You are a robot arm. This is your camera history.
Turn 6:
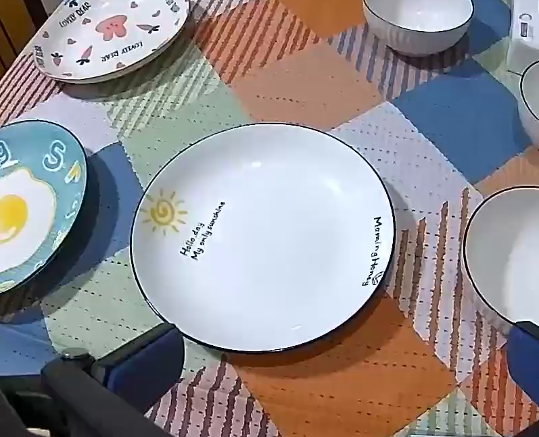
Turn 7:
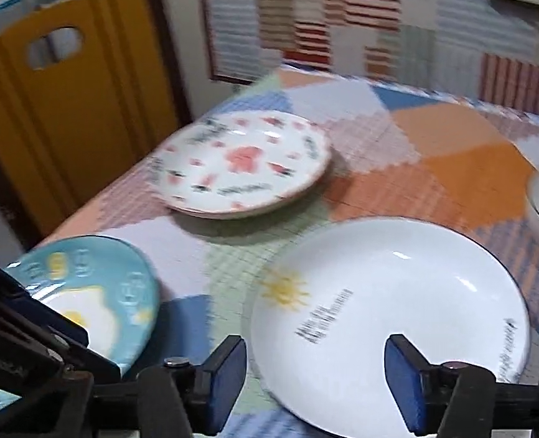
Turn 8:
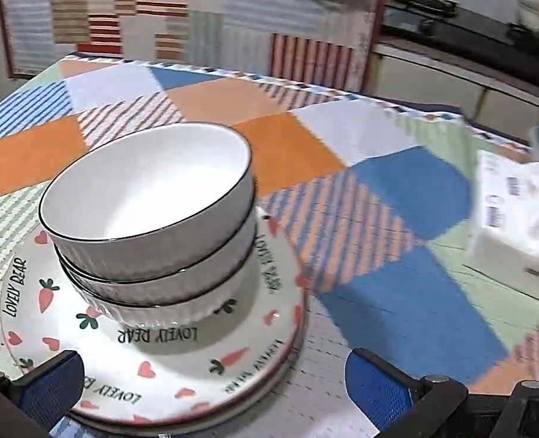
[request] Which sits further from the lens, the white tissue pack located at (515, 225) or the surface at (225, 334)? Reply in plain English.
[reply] Looks like the white tissue pack located at (515, 225).
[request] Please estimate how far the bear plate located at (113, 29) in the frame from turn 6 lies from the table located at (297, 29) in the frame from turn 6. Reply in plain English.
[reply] Close to 0.232 m.
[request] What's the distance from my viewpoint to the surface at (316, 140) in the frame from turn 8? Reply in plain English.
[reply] It's 0.506 m away.
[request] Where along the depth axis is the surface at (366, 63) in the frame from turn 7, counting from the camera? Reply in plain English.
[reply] The surface at (366, 63) in the frame from turn 7 sits about 1.423 m away.
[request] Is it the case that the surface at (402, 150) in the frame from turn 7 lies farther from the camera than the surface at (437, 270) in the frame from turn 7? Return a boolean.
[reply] True
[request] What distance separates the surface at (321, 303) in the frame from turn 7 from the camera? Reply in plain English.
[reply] The camera is 0.358 m from the surface at (321, 303) in the frame from turn 7.
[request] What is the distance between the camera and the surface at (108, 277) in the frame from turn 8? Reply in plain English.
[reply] Roughly 0.195 m.
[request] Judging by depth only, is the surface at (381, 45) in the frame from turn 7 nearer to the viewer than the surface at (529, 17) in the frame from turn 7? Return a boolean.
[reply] False
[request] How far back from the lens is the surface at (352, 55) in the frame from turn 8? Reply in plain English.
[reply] Looks like 1.238 m.
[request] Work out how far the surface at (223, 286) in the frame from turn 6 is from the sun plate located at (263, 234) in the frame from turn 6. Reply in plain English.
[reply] It's about 0.053 m.
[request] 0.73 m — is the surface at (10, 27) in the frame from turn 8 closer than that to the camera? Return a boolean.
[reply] False
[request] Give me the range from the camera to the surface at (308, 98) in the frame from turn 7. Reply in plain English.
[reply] Approximately 0.656 m.
